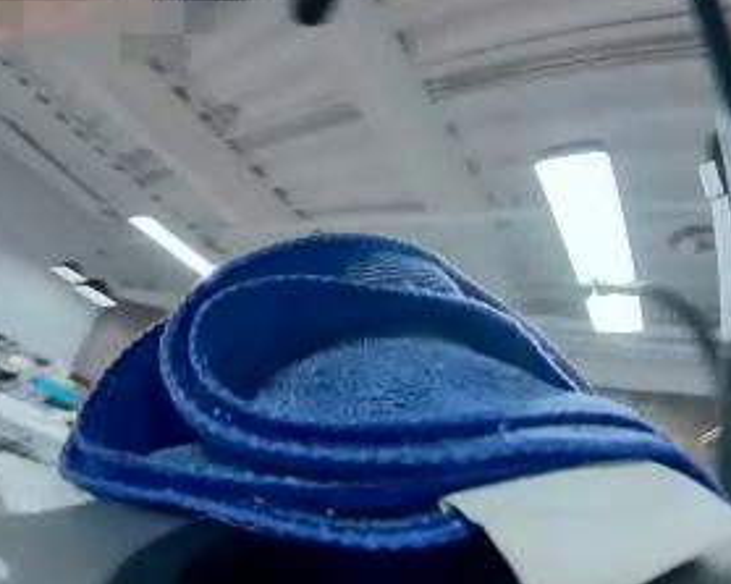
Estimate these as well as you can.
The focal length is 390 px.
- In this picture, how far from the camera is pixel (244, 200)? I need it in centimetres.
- 267.9cm
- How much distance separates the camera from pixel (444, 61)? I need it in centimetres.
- 140.8cm
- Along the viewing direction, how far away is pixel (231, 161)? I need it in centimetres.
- 253.1cm
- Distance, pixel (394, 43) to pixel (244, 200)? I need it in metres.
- 1.641m
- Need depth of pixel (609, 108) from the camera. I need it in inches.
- 50.8in
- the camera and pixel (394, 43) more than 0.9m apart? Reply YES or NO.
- YES
